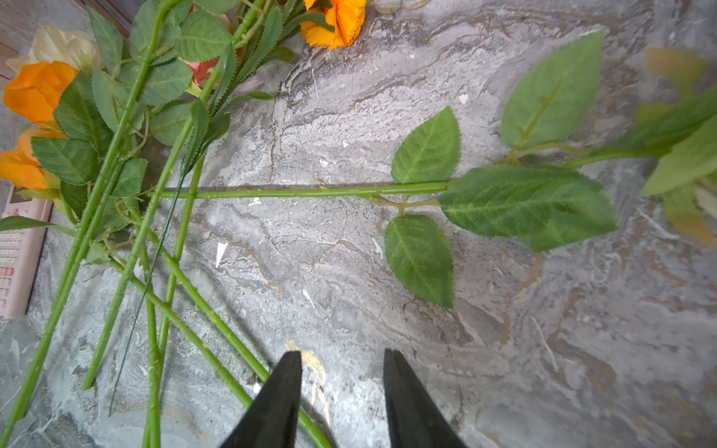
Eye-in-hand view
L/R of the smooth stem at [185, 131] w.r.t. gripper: left
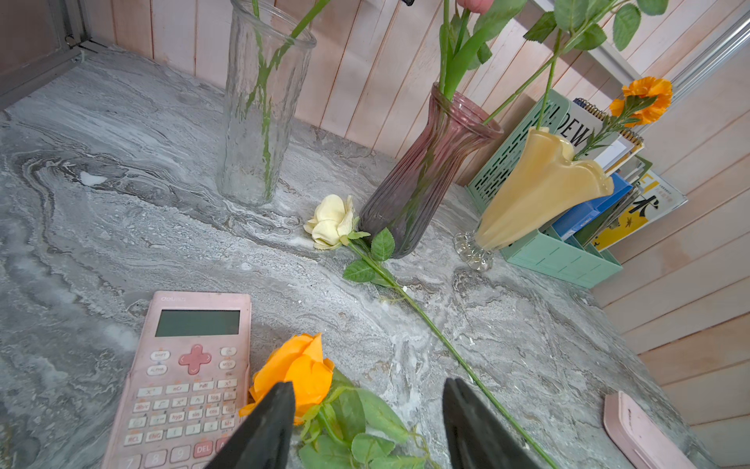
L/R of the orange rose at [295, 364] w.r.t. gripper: left
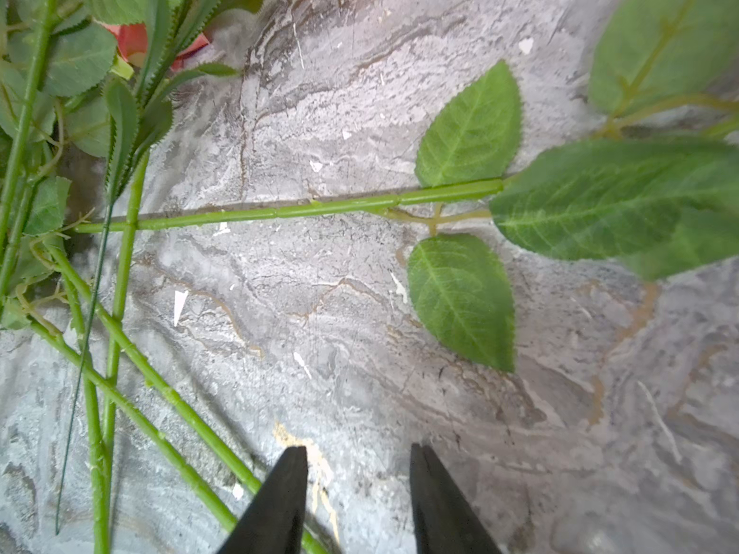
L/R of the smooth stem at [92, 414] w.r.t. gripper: left
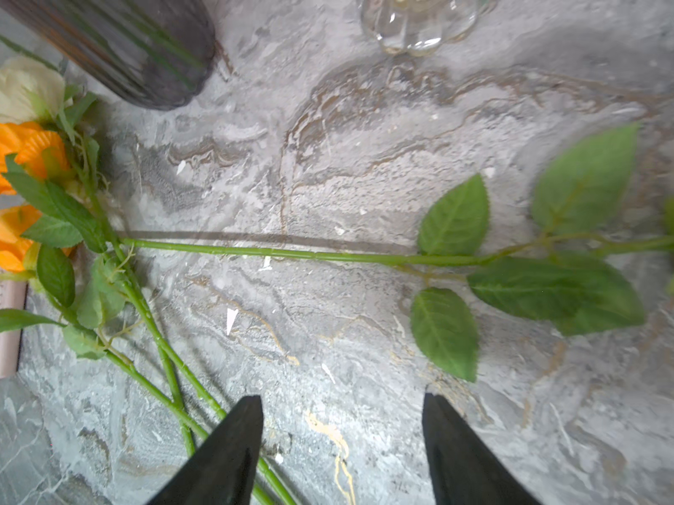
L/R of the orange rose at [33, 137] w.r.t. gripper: left
